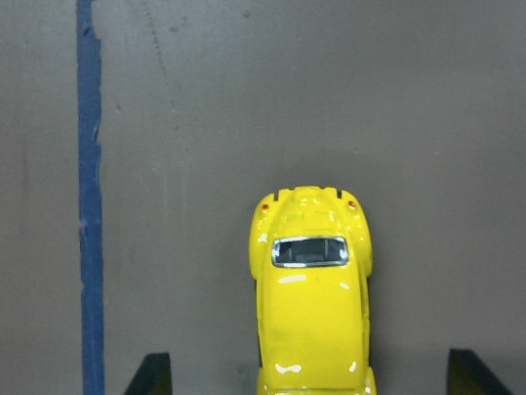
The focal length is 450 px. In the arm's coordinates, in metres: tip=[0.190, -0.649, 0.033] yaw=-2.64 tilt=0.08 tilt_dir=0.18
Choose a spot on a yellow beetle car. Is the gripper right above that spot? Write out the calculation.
Yellow beetle car: pixel (311, 259)
Spot straight below the gripper: (307, 363)
Gap right in the picture: about 0.002 m
Gap up in the picture: about 0.037 m
Picture right, in the arm's axes = (cos(yaw), sin(yaw)) = (cos(-2.64), sin(-2.64)) = (-0.877, -0.481)
Picture up, in the arm's axes = (-sin(yaw), cos(yaw)) = (0.481, -0.877)
Move = gap right * picture right + gap up * picture up = 0.002 * (-0.877, -0.481) + 0.037 * (0.481, -0.877) = (0.016, -0.033) m
New position = tip + move = (0.190, -0.649) + (0.016, -0.033) = (0.206, -0.682) m
Distance to move = sqrt(0.016^2 + (-0.033)^2) = 0.037 m
Lined up (within 0.02 m)? 0.037 >= 0.02, so no
